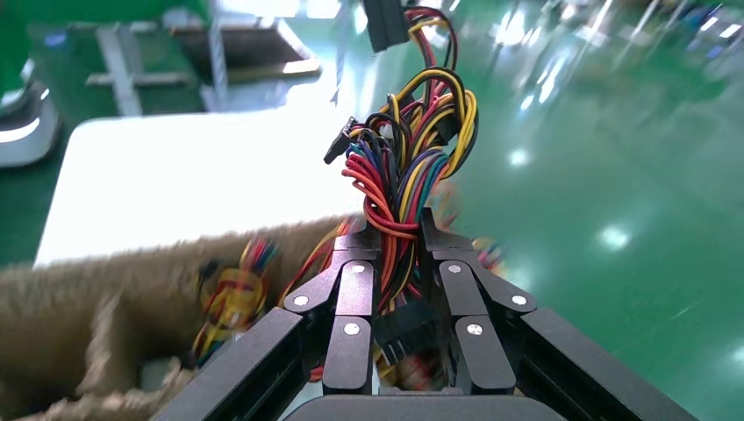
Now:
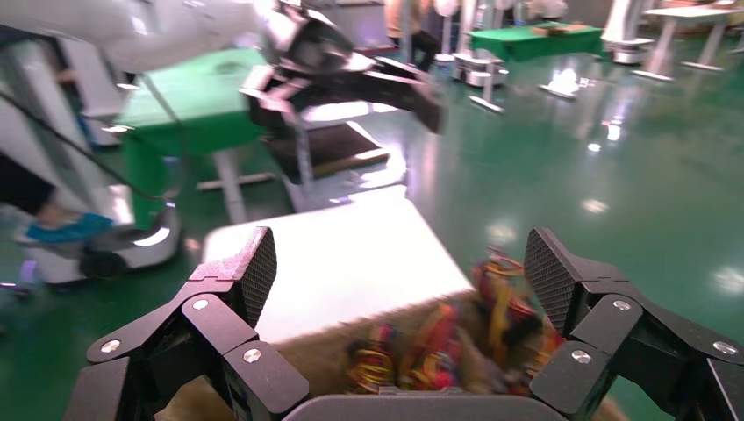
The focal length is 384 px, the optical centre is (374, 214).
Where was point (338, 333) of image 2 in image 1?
[193, 251]
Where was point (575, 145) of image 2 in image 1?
[511, 95]
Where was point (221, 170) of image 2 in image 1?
[108, 56]
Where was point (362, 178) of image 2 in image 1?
[288, 91]
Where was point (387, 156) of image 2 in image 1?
[319, 72]
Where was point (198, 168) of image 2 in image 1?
[91, 59]
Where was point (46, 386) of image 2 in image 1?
out of view
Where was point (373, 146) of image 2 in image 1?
[304, 55]
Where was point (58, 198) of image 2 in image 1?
out of view
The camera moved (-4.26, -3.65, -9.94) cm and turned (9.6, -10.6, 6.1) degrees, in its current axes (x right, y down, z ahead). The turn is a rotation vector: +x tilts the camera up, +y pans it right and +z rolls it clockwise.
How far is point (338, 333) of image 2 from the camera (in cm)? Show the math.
Same point in image 1: (193, 251)
Lens distortion: small
Corrected for the turn = (193, 251) rotated by (-9.6, 10.6, -6.1) degrees = (277, 328)
Shift in x = 277 - 338 = -61 px
Pixels from centre = 277 - 374 = -97 px
Depth = (focal length × move right - pixels from centre × move ahead) / shift = (384 × (-4.26) - (-97) × (-9.94)) / (-61) = (-1635.84 - 964.18) / (-61) = -2600.02 / (-61) = 42.6 cm
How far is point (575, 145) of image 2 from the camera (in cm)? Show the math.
Same point in image 1: (511, 95)
Lens distortion: small
Corrected for the turn = (511, 95) rotated by (-9.6, 10.6, -6.1) degrees = (579, 138)
Shift in y = 138 - 145 = -7 px, too small to triangulate
Depth ≈ 290.1 cm
